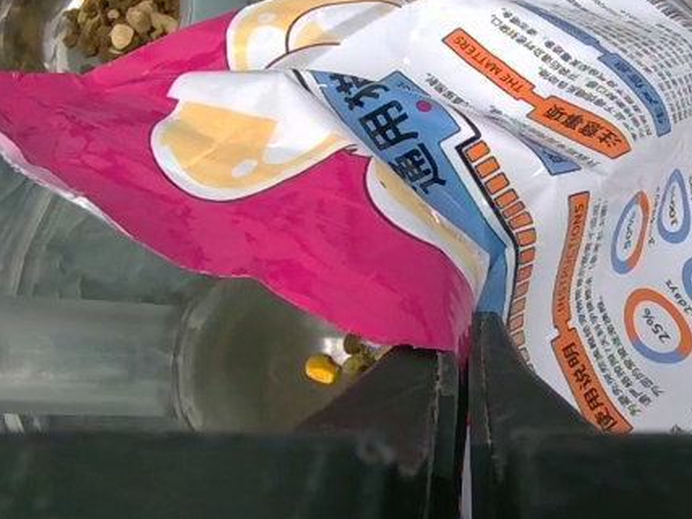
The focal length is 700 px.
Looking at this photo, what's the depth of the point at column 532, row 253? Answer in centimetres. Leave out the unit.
14.6

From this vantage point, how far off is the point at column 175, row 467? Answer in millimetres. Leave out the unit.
36

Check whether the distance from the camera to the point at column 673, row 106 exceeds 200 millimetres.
Nope

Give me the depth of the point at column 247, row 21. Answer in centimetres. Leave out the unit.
16.6

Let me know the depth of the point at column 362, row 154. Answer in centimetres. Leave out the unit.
13.9

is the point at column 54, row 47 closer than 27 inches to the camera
Yep

